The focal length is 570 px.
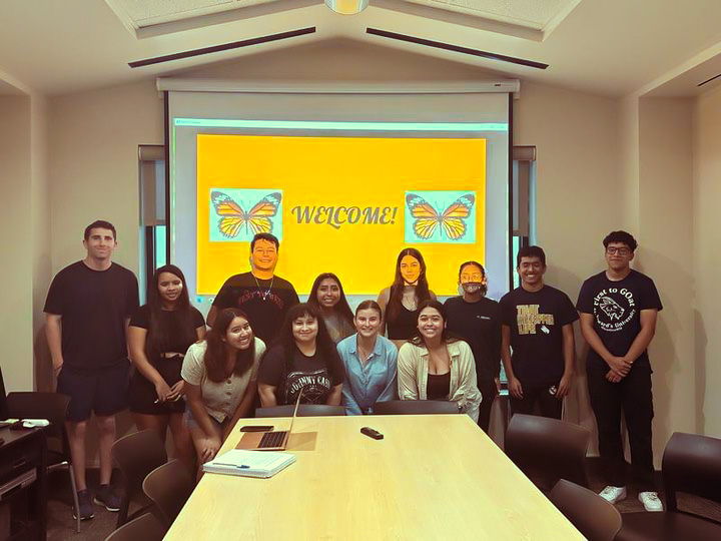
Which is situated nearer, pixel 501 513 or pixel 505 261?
pixel 501 513

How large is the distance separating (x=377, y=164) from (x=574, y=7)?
1.81 metres

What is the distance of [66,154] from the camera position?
4.53 meters

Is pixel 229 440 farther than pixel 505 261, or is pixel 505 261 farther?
pixel 505 261

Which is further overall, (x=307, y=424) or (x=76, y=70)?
(x=76, y=70)

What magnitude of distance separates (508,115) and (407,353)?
7.51 ft

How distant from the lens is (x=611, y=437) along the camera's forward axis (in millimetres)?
4109

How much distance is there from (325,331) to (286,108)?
1.99 meters

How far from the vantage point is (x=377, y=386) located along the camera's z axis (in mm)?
3594

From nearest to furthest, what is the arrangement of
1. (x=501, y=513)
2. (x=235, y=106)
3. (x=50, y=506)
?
(x=501, y=513)
(x=50, y=506)
(x=235, y=106)

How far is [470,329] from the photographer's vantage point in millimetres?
4137

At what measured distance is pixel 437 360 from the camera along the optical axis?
351 centimetres

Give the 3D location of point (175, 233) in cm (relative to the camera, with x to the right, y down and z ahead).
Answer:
(-145, -29, 450)

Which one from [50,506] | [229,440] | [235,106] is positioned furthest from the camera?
[235,106]

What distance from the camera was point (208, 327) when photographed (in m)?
4.42

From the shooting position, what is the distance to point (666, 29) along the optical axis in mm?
3467

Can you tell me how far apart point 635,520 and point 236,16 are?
373 cm

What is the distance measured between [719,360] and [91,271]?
179 inches

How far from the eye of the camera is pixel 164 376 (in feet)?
12.9

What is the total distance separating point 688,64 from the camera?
3.83 m

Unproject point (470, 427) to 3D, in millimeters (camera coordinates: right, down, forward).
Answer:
(546, 781, 2850)

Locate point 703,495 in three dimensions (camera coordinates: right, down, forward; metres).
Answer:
(1.46, 0.96, 2.44)

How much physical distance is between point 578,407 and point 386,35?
10.9 ft
